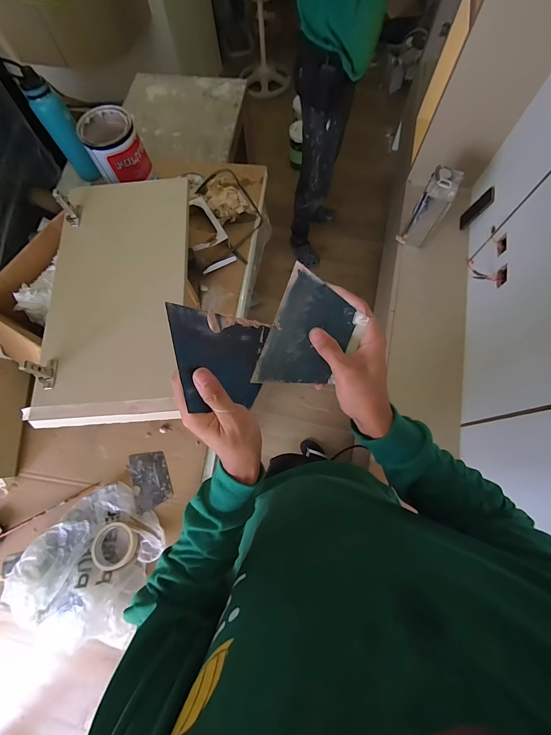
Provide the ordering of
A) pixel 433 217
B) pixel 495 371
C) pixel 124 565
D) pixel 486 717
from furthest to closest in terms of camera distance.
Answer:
pixel 433 217, pixel 495 371, pixel 124 565, pixel 486 717

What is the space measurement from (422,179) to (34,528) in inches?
73.33

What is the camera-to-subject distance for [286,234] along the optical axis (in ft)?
6.130

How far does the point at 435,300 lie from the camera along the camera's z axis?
125.1 cm

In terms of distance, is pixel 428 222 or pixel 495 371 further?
pixel 428 222

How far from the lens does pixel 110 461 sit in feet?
2.555

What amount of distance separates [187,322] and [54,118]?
1.119 meters

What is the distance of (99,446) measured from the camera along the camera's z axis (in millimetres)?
781

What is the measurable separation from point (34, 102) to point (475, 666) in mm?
1433

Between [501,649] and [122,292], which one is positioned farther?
[122,292]

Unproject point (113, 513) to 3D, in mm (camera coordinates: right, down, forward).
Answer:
(-399, 359, 724)

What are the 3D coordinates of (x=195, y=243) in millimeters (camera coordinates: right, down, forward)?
(-237, -368, 876)

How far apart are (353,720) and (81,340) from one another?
0.795 m

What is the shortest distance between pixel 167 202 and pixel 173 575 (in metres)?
0.864

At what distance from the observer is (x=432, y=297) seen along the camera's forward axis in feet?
4.136

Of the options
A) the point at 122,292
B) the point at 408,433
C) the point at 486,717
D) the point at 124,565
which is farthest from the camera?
the point at 122,292

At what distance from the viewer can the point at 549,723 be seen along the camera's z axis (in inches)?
5.96

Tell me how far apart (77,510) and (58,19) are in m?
2.202

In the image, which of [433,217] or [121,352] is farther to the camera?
[433,217]

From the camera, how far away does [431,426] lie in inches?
47.76

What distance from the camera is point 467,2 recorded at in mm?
1010

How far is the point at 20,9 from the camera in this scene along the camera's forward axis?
1320mm

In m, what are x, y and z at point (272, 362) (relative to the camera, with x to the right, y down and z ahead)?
(-0.003, -0.005, 0.337)
